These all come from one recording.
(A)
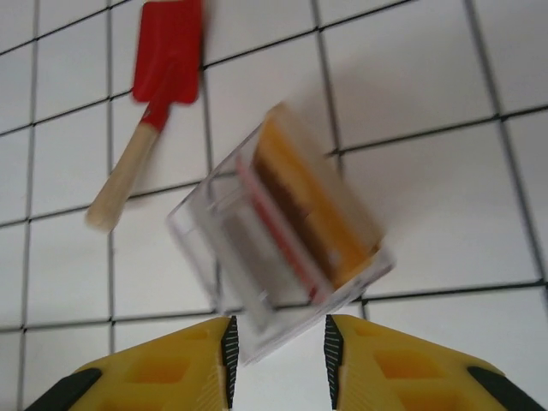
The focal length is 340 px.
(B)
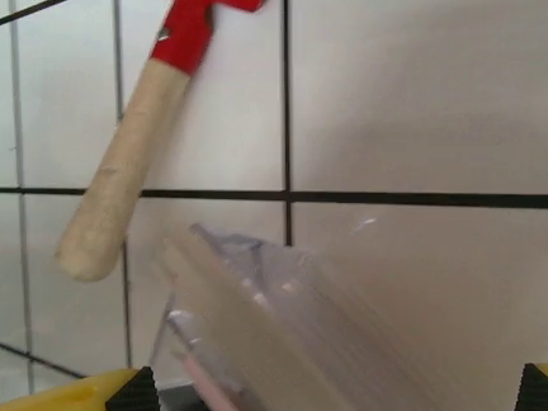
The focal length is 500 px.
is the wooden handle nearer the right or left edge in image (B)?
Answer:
Left
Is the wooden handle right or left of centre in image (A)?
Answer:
Left
